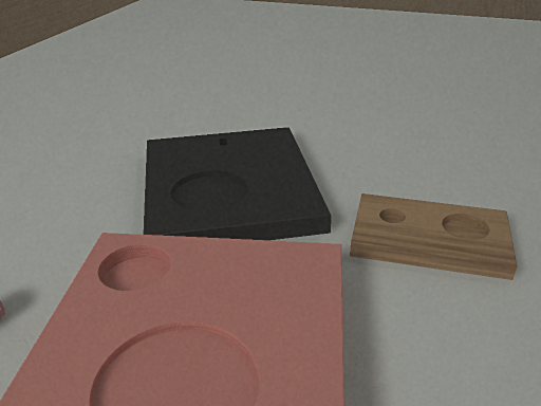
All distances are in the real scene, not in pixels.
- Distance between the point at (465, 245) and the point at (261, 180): 105 mm
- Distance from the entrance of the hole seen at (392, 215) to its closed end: 6 mm
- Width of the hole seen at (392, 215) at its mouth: 12 mm
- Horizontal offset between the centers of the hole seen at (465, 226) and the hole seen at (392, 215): 33 mm
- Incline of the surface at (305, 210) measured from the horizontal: 0°
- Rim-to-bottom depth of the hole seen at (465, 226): 5 mm
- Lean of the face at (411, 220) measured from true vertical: 89°
